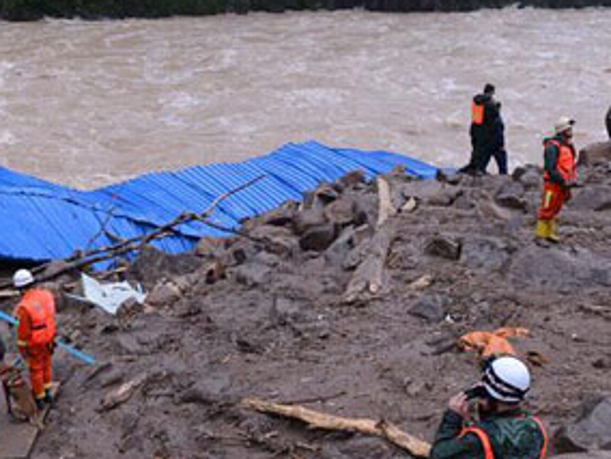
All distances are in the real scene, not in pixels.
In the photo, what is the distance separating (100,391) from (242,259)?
3.02 metres

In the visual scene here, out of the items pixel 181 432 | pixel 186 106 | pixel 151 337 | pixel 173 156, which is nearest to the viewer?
pixel 181 432

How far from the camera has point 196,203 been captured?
1229 cm

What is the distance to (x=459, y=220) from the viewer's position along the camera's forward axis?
9.71 metres

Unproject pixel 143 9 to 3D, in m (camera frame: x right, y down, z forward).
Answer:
(-6.48, -8.77, 34.89)

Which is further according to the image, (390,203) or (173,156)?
(173,156)

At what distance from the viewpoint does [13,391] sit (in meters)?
6.11

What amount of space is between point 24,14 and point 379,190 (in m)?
25.5

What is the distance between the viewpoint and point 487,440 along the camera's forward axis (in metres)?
3.53

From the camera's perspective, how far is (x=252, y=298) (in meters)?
7.87

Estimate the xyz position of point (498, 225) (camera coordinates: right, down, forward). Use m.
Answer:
(1.95, -0.04, 9.60)

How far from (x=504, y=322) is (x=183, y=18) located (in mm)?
30432

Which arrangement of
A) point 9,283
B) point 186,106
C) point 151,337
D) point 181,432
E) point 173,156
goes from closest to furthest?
point 181,432, point 151,337, point 9,283, point 173,156, point 186,106

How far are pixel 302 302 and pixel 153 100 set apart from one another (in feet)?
48.0

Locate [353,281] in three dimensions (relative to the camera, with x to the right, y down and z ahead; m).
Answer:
(0.41, 0.46, 7.98)

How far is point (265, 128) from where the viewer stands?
64.8ft

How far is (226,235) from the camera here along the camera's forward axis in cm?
1123

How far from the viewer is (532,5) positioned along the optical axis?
4488 cm

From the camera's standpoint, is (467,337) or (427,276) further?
(427,276)

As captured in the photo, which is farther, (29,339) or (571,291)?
(571,291)

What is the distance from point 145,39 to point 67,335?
23.2m

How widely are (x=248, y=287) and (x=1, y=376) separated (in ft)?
8.53

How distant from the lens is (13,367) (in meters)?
6.49
